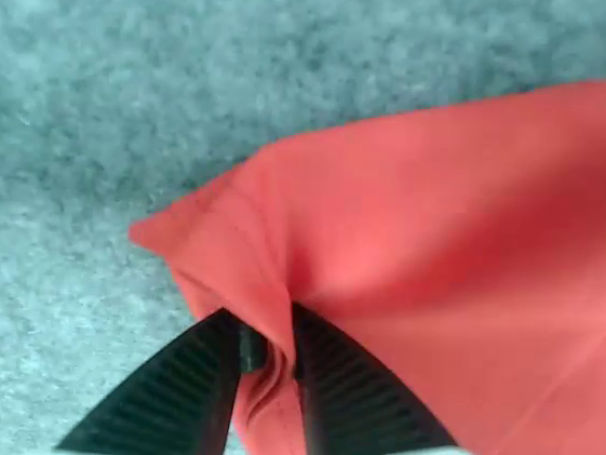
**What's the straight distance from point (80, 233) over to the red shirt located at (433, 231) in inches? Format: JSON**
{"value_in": 3.1}

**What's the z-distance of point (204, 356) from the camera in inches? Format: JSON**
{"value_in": 4.1}

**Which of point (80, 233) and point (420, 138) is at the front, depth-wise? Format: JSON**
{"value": "point (420, 138)"}

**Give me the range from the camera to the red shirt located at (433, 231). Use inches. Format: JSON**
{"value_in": 3.9}

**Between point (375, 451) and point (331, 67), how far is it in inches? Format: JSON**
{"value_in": 2.6}

